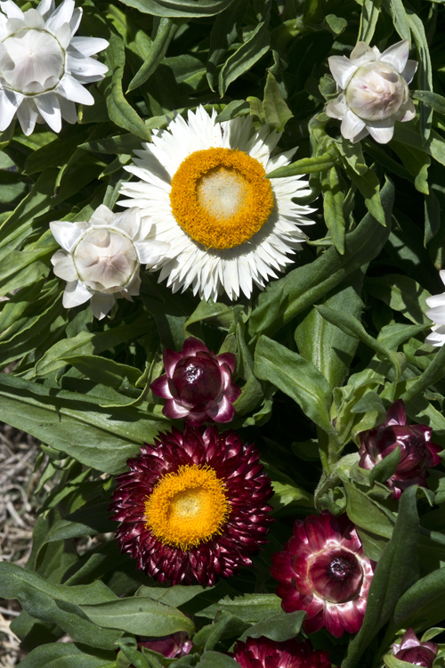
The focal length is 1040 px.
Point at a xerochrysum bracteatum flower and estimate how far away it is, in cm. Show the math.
Pixel: (218, 203)
Endpoints: (173, 121), (262, 287)
Size in the image = sqrt((262 - 173)^2 + (287 - 121)^2) = 188 px
True size: about 5.7 cm
Depth = focal length * true size / size in the image = 1040 * 5.7 / 188 = 31.5 cm
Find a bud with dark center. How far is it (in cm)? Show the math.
Pixel: (324, 574)
Endpoints: (313, 515), (336, 637)
Size in the image = sqrt((336 - 313)^2 + (637 - 515)^2) = 124 px
True size: about 3.5 cm
Depth = focal length * true size / size in the image = 1040 * 3.5 / 124 = 29.4 cm
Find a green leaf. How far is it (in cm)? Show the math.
Pixel: (320, 273)
Endpoints: (249, 330), (393, 191)
Size in the image = sqrt((393 - 249)^2 + (330 - 191)^2) = 200 px
True size: about 5.9 cm
Depth = focal length * true size / size in the image = 1040 * 5.9 / 200 = 30.7 cm
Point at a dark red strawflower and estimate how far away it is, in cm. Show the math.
Pixel: (192, 506)
Endpoints: (132, 556), (258, 452)
Size in the image = sqrt((258 - 132)^2 + (556 - 452)^2) = 163 px
True size: about 4.6 cm
Depth = focal length * true size / size in the image = 1040 * 4.6 / 163 = 29.3 cm
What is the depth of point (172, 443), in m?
0.295
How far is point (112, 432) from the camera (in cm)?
31.1
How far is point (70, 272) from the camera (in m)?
0.300
